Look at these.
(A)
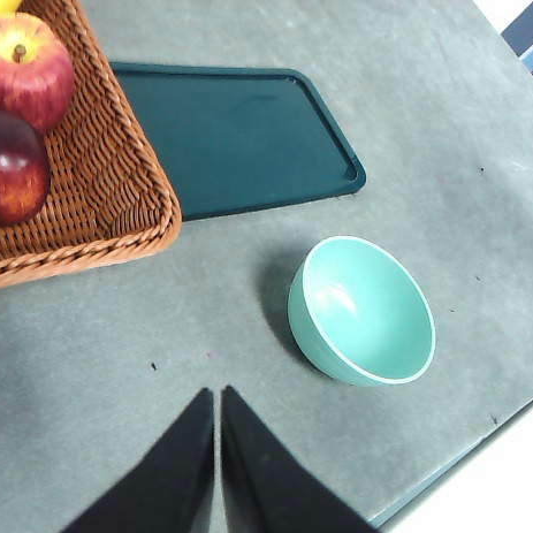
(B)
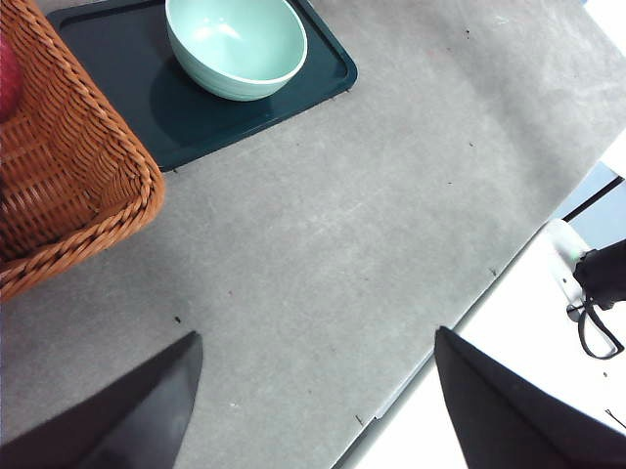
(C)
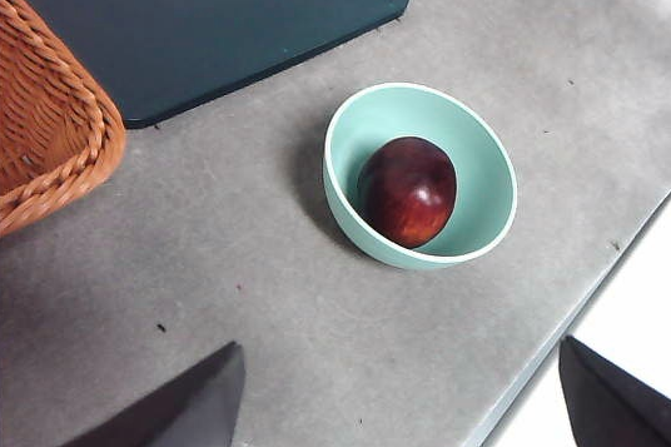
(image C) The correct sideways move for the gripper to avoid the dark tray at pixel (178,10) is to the right.
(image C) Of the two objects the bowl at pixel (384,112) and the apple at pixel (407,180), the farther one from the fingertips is the bowl.
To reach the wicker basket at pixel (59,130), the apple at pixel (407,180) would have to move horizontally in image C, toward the left.
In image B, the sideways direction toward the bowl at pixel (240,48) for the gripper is left.
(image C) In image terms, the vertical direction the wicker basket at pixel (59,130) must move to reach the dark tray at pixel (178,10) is up.
